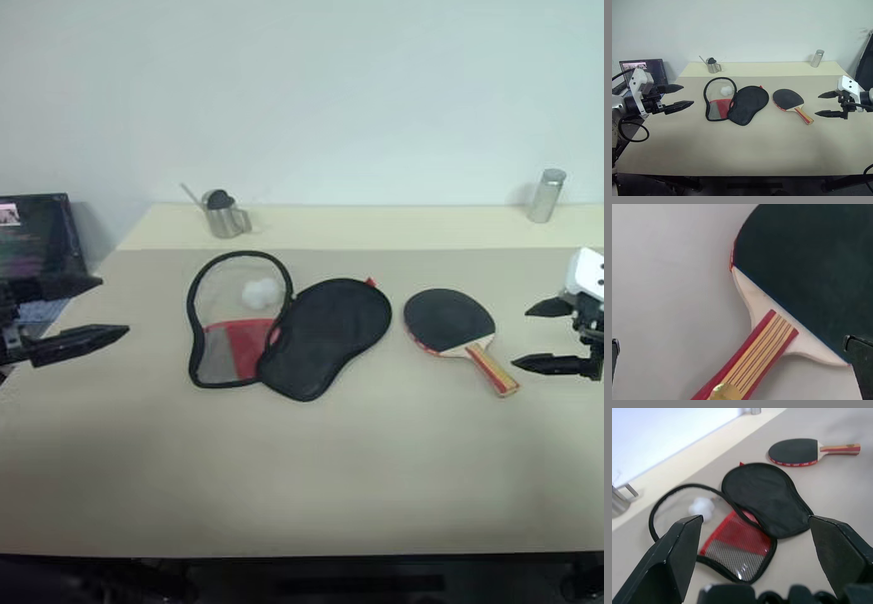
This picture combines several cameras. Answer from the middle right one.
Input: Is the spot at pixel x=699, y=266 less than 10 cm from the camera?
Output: no
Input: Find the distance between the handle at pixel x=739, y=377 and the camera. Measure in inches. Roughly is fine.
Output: 9 in
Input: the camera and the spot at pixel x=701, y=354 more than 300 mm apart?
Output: no
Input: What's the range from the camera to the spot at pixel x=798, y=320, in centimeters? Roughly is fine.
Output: 27 cm
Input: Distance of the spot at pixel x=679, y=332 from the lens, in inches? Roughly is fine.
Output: 10 in
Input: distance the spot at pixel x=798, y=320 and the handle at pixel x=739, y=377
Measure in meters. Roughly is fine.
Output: 0.07 m
